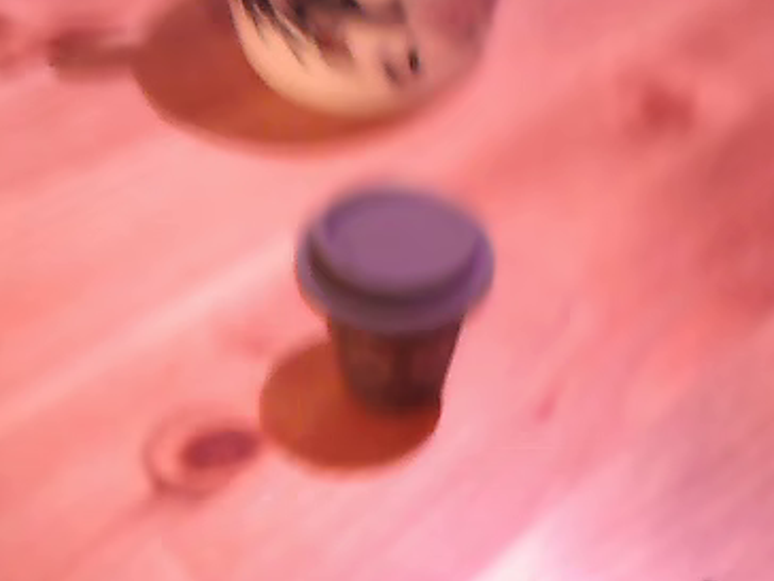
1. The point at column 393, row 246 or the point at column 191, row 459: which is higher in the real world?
the point at column 393, row 246
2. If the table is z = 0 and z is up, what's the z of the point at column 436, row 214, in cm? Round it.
roughly 4 cm
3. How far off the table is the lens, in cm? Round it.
roughly 16 cm
